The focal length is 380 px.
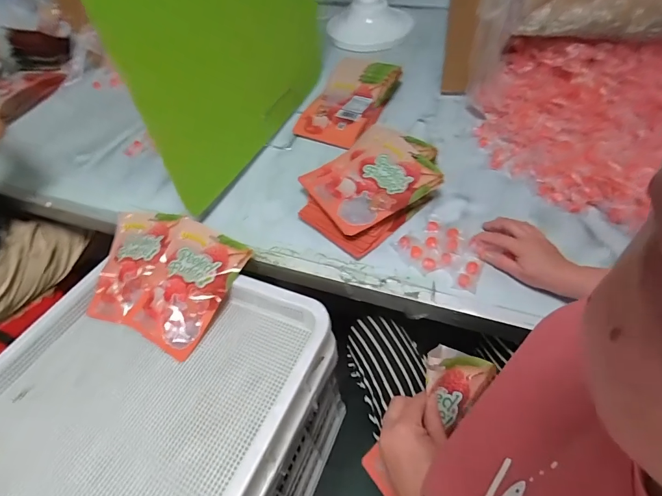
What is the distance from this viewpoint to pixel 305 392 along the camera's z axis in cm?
53.6

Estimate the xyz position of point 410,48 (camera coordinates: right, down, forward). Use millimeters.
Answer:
(222, -561, 1053)

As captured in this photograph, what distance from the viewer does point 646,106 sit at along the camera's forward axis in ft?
2.393

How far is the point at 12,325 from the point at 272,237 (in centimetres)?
67.3

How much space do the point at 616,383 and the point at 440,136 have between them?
2.759 ft

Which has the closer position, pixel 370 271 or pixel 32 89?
pixel 370 271

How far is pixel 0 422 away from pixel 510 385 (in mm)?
714

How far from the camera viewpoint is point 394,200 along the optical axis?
2.251ft

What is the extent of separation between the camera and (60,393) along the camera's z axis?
60.6 cm

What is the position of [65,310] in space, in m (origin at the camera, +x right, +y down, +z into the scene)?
(-0.472, 0.111, 0.667)

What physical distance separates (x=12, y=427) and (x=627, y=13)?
1.267 meters

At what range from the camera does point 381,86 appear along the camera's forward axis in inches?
35.31

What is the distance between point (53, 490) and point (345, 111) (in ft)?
2.809

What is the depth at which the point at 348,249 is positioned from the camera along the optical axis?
661 millimetres

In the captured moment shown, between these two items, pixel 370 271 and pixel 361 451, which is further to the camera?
pixel 361 451

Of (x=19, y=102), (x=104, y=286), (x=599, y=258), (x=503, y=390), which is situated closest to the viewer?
(x=503, y=390)

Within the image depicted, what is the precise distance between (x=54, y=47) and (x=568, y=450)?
1.538 m

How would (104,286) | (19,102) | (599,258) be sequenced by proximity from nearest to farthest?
(599,258) → (104,286) → (19,102)

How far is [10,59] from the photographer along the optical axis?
1185 mm

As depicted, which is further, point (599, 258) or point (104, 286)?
point (104, 286)

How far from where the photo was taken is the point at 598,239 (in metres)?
0.646

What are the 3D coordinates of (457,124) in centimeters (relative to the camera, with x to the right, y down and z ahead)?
(29.2, -28.4, 86.6)

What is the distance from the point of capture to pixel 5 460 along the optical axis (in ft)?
1.789
